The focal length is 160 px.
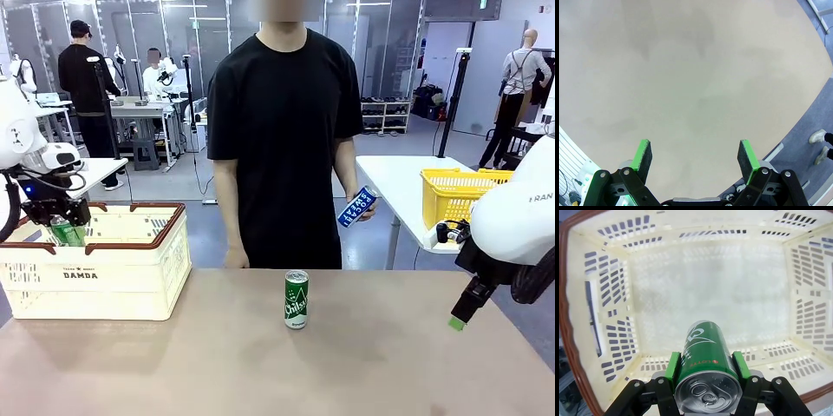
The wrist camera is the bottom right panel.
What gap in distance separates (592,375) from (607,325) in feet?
0.274

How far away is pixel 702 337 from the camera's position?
0.151m

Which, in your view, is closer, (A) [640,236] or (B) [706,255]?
(A) [640,236]

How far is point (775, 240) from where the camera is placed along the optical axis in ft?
0.933

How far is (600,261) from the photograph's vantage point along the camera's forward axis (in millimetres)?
194

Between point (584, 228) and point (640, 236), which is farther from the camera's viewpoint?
point (640, 236)

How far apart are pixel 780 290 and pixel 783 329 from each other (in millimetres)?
93

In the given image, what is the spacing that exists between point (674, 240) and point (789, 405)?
288mm

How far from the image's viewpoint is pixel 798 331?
29.6 centimetres

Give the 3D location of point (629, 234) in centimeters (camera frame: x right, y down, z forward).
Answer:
(-9.8, -12.1, 19.6)

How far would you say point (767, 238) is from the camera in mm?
272

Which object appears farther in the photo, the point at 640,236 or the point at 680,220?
the point at 640,236

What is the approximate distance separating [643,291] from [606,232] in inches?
6.31

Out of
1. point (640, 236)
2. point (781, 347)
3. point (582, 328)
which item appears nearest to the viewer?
point (582, 328)

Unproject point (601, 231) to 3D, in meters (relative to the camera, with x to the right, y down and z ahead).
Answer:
(-0.125, -0.111, 0.158)

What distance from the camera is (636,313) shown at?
0.320 metres

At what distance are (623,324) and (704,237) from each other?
22.1 cm

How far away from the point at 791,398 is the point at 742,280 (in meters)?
0.271

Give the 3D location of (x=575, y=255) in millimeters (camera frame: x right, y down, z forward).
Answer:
(-141, -71, 134)

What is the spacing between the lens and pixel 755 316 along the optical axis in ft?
1.058

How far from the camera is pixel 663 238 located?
0.805ft

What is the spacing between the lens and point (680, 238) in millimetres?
259

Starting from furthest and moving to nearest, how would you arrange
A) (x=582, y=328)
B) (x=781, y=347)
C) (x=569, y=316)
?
(x=781, y=347), (x=582, y=328), (x=569, y=316)
